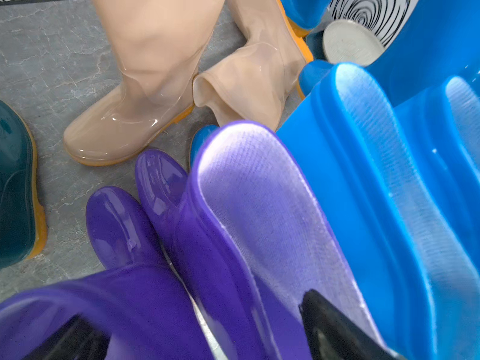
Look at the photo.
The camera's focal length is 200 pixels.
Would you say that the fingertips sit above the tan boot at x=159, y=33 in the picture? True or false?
false
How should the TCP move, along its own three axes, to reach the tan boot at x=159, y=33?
0.048 meters to the left; 0.120 meters up; 0.166 meters forward
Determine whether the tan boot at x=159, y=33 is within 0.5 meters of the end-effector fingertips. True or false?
true
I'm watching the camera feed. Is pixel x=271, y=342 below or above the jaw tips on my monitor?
below
